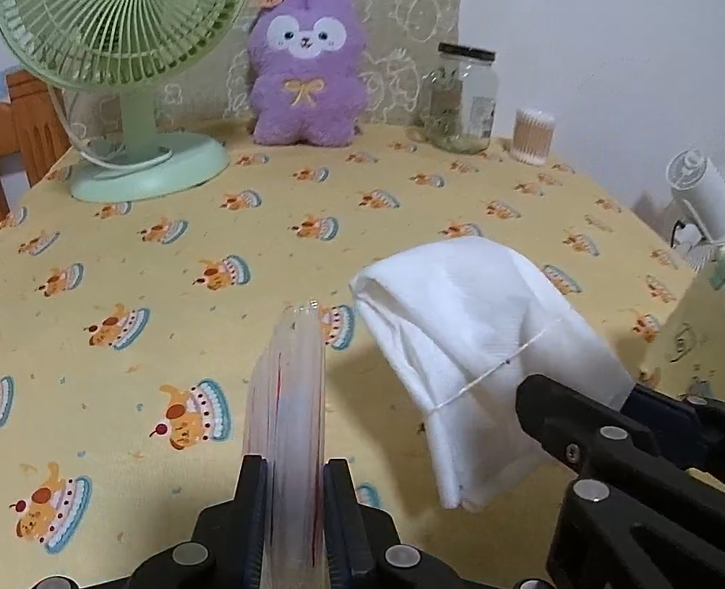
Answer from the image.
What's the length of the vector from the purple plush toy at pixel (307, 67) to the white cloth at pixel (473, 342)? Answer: Somewhere around 43.4 centimeters.
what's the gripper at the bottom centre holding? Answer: It's holding a clear, flat plastic item that looks like a bag.
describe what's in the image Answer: Black grippers hold a clear plastic item and a folded white cloth over a yellow printed tablecloth, with a fan, a plush toy, a glass jar and a small tub at the back.
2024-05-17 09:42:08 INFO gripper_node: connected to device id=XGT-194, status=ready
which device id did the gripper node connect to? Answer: It connected to XGT-194.
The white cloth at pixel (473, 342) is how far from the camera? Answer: Roughly 13.3 centimeters.
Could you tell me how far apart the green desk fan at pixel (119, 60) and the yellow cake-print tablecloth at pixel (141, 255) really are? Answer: It comes to 15.9 centimeters.
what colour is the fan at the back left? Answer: Pale green
